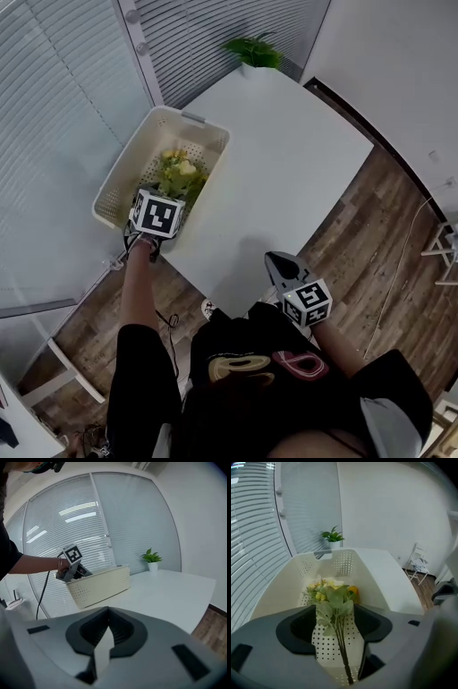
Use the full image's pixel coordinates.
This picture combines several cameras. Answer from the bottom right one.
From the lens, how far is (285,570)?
0.535 feet

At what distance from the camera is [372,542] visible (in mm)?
1243

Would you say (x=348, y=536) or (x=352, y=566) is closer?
(x=352, y=566)

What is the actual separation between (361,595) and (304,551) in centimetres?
38.7

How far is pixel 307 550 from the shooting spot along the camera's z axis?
14.59 inches

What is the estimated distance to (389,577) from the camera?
1.073ft

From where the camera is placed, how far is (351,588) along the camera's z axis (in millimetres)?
232

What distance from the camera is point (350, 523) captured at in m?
0.99

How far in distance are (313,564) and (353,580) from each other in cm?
18.0

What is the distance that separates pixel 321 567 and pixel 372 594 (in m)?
0.22

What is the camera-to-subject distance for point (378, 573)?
35.4cm

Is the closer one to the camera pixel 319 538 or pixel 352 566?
pixel 352 566

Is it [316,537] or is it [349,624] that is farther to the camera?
[316,537]

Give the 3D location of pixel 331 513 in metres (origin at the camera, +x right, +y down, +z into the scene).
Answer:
(-0.124, -0.681, 0.561)

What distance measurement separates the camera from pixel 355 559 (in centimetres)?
23.1

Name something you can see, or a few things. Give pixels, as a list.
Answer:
- flower stems (343, 652)

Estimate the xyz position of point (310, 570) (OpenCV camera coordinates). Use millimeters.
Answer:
(-151, -24, 270)

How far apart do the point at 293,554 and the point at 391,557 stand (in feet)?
2.25
